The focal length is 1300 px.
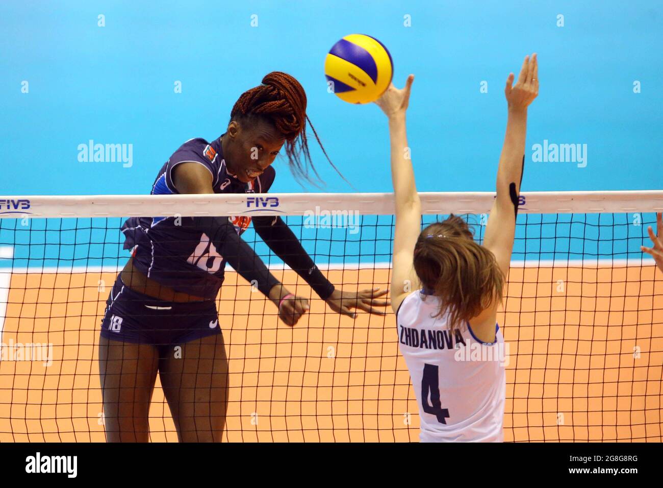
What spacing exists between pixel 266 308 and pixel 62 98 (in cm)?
624

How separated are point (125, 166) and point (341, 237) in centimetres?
318

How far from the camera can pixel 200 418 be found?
558cm

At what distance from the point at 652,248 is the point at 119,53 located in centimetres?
1379

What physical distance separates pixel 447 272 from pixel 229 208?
2031 mm

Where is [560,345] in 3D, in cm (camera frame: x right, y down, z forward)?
(195, 86, 1104)

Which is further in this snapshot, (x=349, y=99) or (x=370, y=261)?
(x=370, y=261)

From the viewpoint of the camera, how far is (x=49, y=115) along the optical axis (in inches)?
698

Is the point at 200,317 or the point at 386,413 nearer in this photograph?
the point at 200,317

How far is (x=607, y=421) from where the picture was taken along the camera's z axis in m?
8.83

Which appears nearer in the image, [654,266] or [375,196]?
[375,196]

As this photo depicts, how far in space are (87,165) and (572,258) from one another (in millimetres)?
6525

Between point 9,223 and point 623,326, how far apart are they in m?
8.04

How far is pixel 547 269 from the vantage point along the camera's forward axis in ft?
46.8

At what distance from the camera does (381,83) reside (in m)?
5.24

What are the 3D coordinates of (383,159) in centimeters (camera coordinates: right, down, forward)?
(70, -113, 1745)

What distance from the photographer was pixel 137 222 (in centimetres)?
579

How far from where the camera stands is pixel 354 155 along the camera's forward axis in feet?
57.1

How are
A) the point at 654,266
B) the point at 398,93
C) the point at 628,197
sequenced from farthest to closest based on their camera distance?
the point at 654,266 > the point at 628,197 > the point at 398,93

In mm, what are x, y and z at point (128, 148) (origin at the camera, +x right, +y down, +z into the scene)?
(-2728, -1280, 17484)

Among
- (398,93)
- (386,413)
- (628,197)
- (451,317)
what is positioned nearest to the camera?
(451,317)

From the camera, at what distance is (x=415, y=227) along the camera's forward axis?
15.5 feet

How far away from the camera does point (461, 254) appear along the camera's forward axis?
3934 millimetres
